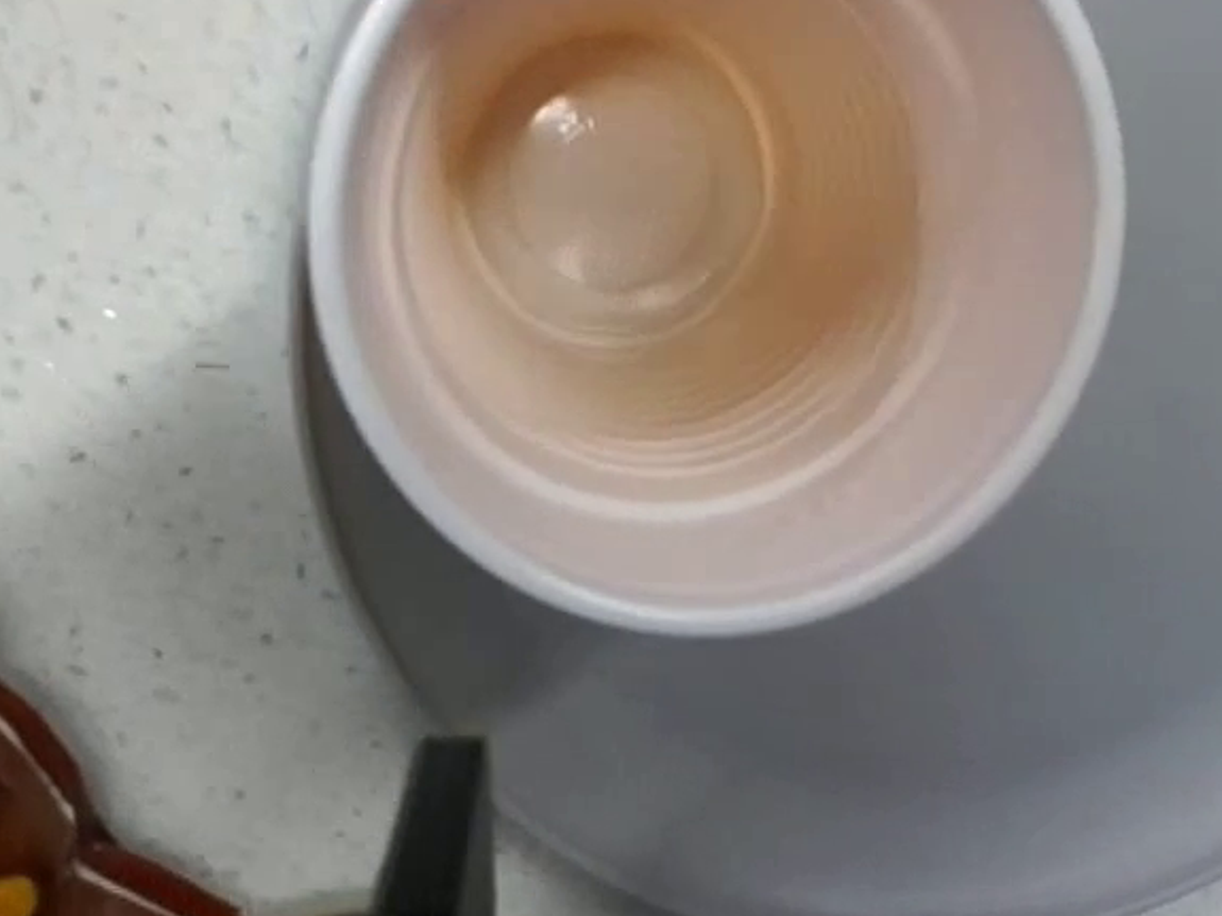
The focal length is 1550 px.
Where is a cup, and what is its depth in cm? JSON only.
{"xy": [721, 141], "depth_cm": 28.4}
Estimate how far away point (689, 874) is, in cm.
32.9
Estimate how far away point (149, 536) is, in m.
0.299
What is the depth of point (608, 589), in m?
0.187
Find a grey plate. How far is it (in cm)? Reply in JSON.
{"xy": [957, 768], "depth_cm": 33.6}
